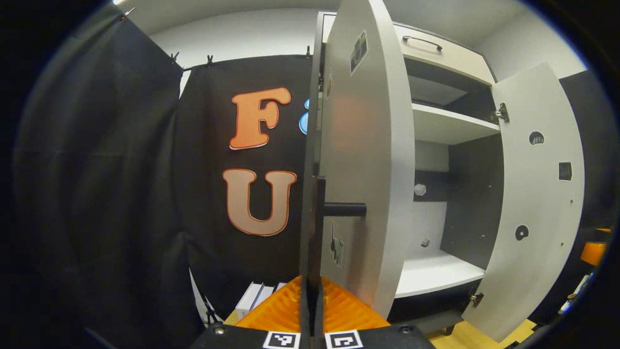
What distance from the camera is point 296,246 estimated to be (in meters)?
0.579

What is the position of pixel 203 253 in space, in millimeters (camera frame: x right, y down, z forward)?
(-360, 300, 572)

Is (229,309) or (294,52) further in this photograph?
(294,52)

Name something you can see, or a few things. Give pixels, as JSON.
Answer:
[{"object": "handle", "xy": [320, 228]}]

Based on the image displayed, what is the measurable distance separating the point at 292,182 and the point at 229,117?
328 millimetres

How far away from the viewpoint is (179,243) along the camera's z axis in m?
0.544

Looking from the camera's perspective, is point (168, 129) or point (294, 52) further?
point (294, 52)

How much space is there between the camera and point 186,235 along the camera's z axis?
0.575 m

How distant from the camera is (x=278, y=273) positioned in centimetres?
57.2

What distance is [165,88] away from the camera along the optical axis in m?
0.548

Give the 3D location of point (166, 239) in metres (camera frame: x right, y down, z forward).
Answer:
(-0.471, 0.236, 0.517)

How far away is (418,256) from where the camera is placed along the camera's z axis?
0.415m

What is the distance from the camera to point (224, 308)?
55.5cm

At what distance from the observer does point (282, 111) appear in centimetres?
62.6

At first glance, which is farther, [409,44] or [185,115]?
[185,115]

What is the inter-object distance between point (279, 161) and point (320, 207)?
507 millimetres

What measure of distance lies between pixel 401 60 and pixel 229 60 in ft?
2.612

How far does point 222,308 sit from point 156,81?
3.162 ft
